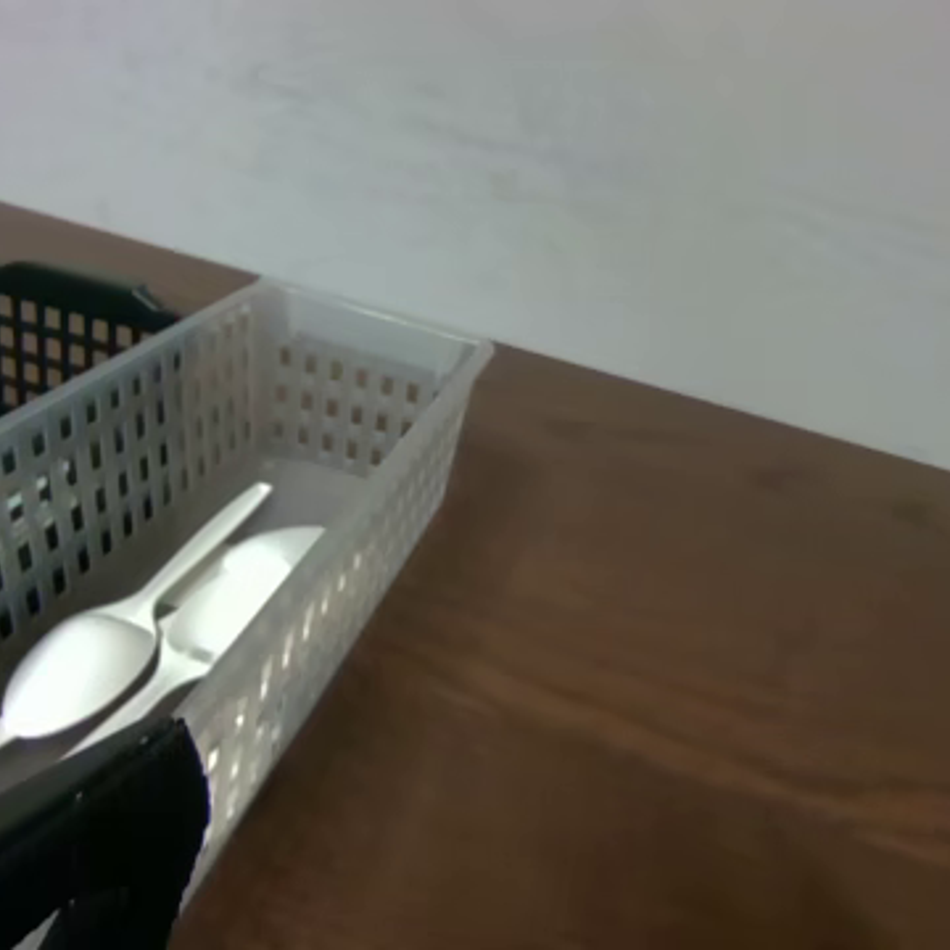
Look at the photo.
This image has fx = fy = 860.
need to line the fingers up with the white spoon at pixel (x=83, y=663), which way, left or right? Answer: The side of the gripper that the white spoon at pixel (x=83, y=663) is on is the left.
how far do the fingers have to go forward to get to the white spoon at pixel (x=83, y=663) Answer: In the pointing direction, the distance still to close between the jaws and the white spoon at pixel (x=83, y=663) is 16.0 centimeters.
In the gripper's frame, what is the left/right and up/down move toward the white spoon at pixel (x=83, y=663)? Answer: In the end effector's frame, pointing the fingers straight at the white spoon at pixel (x=83, y=663) calls for a shift of 17.1 centimeters left and 10.6 centimeters down.
